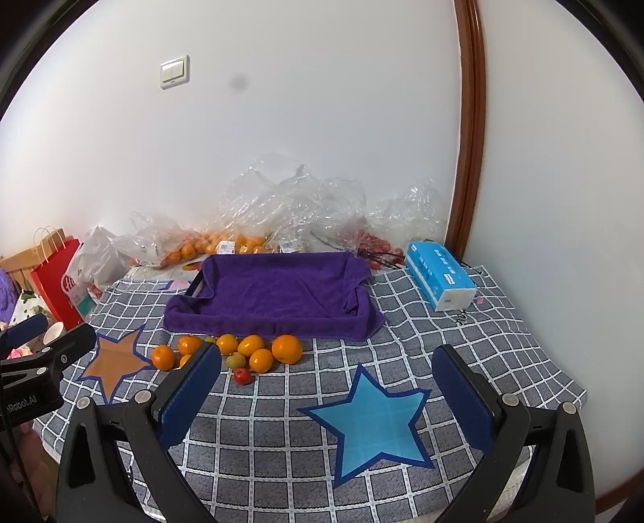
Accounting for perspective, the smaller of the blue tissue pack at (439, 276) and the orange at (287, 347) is the orange.
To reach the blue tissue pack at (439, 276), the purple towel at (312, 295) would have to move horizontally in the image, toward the right.
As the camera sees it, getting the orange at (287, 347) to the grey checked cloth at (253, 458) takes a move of 0.03 m left, 0.11 m down and 0.11 m back.
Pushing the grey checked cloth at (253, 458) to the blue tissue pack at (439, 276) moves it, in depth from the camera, farther
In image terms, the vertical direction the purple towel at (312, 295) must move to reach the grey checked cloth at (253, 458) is down.
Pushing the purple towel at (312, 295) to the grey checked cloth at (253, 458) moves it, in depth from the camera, closer
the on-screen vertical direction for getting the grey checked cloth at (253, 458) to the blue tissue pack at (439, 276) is up
